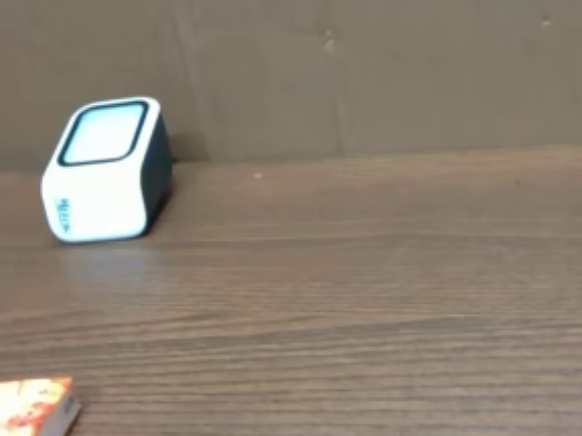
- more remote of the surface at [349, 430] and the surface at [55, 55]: surface at [55, 55]
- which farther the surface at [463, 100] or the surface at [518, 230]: surface at [463, 100]
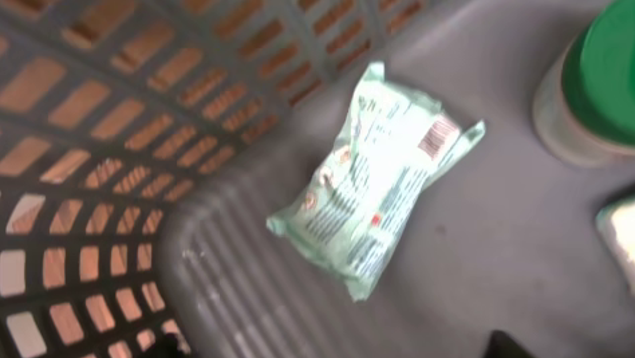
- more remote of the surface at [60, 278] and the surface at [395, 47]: surface at [395, 47]
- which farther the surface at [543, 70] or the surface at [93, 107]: surface at [543, 70]
